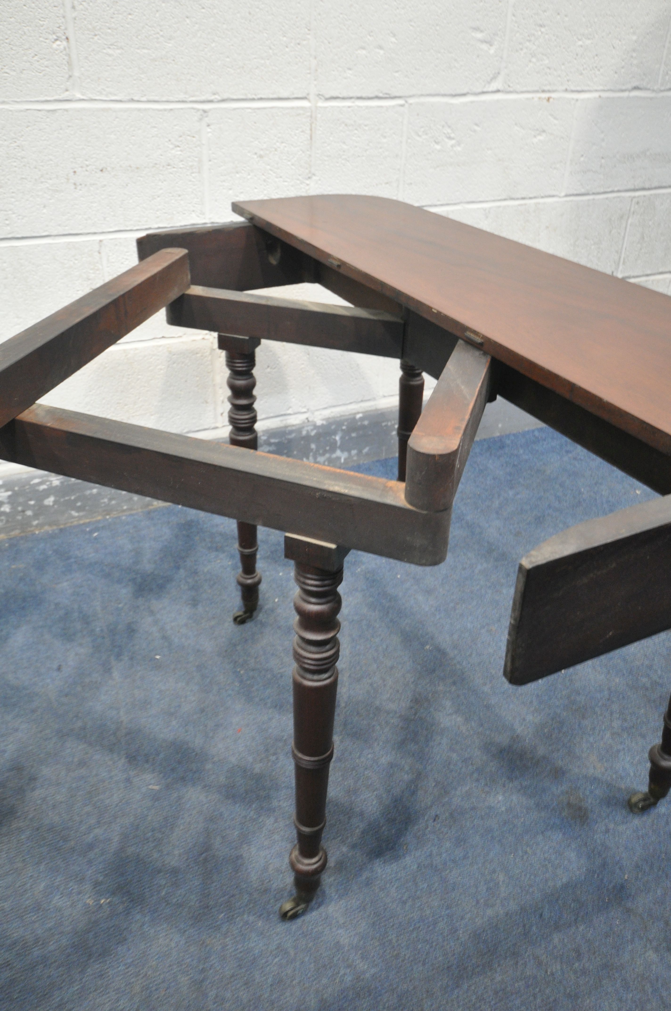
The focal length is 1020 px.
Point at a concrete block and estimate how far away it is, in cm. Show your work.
Location: (560, 226)
Endpoints: (445, 212), (623, 234)
Size in pixels = sqrt((623 - 445)^2 + (234 - 212)^2) = 179 px
True size ≈ 43.8 cm
Distance = focal length * true size / size in pixels = 1020 * 43.8 / 179 = 249.6 cm
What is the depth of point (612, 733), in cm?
164.2
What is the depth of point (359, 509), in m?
1.057
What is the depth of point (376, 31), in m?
2.033
